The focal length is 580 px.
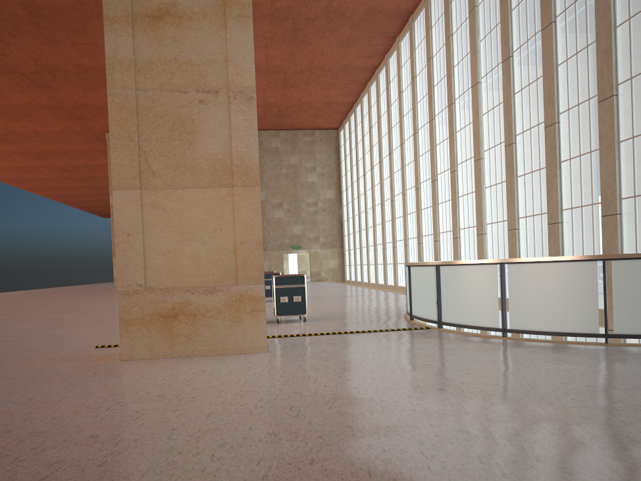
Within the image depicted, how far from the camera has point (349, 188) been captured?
62.5 metres

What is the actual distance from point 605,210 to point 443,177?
15.4 m

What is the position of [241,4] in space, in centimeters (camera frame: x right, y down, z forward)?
(-166, -493, 1257)

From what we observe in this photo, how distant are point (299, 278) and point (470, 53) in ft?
52.4

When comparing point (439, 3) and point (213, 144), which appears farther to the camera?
point (439, 3)

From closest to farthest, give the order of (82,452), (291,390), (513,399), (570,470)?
(570,470) → (82,452) → (513,399) → (291,390)

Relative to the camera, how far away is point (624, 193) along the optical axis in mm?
17246

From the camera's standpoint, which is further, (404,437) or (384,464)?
(404,437)

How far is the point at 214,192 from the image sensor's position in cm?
1233

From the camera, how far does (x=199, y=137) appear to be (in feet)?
40.5

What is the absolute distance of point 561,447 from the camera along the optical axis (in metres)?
5.31

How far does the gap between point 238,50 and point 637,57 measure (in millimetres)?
11422

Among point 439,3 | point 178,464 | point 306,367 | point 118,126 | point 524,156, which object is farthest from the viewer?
point 439,3

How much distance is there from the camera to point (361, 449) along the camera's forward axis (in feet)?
18.0

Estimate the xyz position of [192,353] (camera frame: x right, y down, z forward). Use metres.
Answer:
(-2.68, 2.37, 12.04)

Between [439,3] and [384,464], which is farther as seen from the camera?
[439,3]

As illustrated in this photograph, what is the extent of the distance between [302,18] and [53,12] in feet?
48.4

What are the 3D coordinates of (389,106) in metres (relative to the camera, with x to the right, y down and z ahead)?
(5.11, -9.89, 44.05)

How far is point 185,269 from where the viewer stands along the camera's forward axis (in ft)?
40.0

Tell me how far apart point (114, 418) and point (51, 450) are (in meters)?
1.23

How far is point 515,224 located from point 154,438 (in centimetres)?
2044

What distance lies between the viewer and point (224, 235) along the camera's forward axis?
1231 cm

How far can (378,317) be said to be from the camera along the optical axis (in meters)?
19.1
